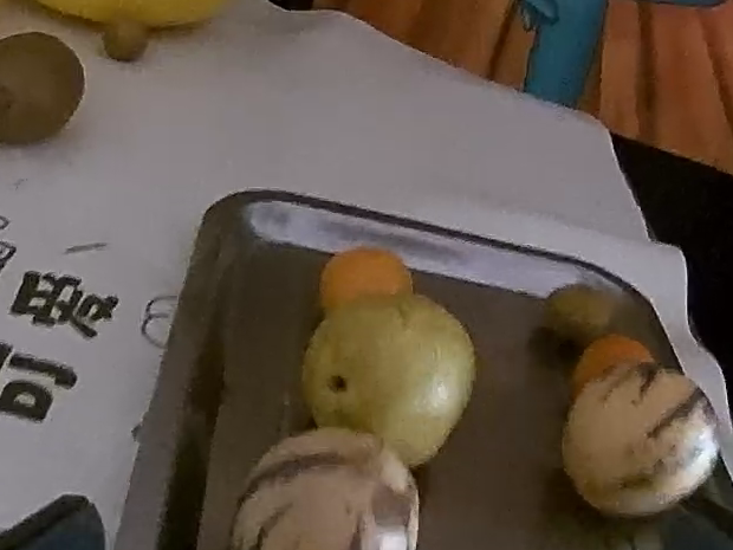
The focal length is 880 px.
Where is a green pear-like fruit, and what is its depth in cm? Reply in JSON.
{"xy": [391, 379], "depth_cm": 25.5}
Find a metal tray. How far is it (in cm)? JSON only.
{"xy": [247, 231], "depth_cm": 36.9}
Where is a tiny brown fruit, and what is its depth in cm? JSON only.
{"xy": [125, 41], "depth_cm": 48.4}
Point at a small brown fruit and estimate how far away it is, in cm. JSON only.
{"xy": [578, 310], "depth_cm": 36.4}
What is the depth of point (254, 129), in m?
0.468
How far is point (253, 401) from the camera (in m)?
0.290
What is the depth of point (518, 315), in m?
0.382
